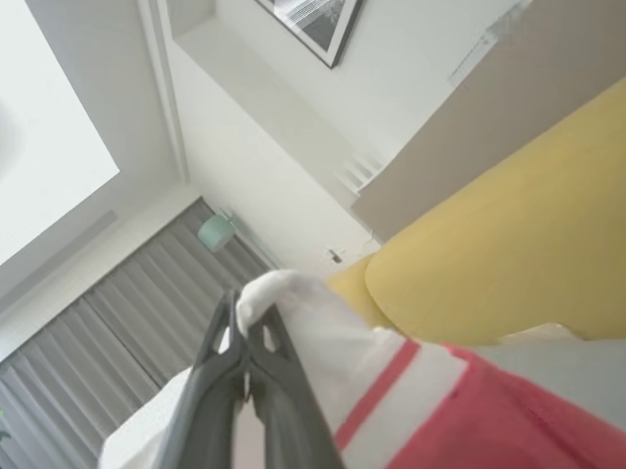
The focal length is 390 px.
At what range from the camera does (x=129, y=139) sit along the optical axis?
280.8cm

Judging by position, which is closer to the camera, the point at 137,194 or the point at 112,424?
the point at 112,424

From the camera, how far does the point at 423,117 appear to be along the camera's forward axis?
1.578 meters

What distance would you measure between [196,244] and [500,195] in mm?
3173

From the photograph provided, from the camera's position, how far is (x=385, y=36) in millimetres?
1459

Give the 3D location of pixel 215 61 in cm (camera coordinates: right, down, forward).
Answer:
(-51.1, -90.9, 204.9)

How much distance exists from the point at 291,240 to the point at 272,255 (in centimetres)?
61.4

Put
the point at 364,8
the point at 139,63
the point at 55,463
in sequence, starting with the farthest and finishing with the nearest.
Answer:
1. the point at 55,463
2. the point at 139,63
3. the point at 364,8

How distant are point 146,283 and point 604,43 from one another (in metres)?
3.428

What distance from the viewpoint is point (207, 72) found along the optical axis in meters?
2.023

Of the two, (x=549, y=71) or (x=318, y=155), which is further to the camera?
(x=318, y=155)

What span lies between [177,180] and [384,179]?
2.731 m

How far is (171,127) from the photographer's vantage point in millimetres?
2953

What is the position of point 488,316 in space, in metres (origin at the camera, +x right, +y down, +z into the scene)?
(0.446, 0.213, 1.065)

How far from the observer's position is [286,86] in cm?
206.7

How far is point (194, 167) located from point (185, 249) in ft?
2.582

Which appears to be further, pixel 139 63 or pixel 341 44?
pixel 139 63

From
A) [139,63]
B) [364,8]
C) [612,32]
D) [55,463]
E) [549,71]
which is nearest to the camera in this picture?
[612,32]

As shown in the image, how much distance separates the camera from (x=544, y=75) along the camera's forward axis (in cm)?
91.6

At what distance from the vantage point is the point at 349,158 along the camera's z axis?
1.992 meters

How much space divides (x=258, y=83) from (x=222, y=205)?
5.407 ft

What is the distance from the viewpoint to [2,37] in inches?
58.68

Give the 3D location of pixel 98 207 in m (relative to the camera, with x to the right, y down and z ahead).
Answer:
(-1.805, -0.243, 3.068)
